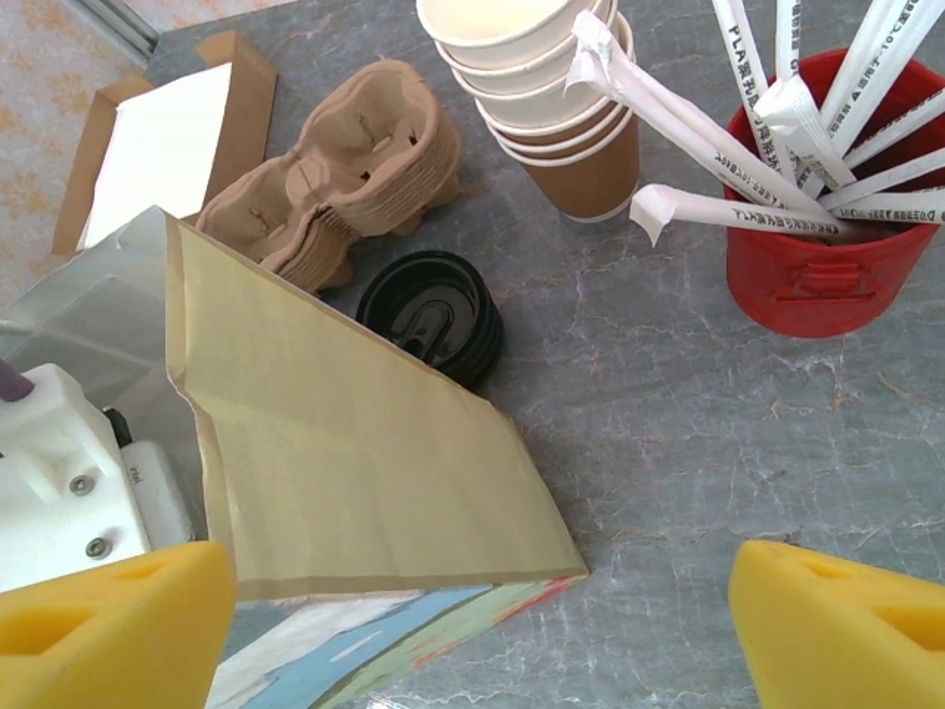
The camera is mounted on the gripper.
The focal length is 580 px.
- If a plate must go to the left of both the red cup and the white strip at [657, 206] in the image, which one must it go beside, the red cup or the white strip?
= the white strip
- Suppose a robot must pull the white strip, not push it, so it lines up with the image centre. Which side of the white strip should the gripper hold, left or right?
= left
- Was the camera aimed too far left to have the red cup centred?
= yes
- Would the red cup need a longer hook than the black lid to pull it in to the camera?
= no
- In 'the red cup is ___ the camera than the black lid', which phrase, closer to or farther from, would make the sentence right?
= closer to
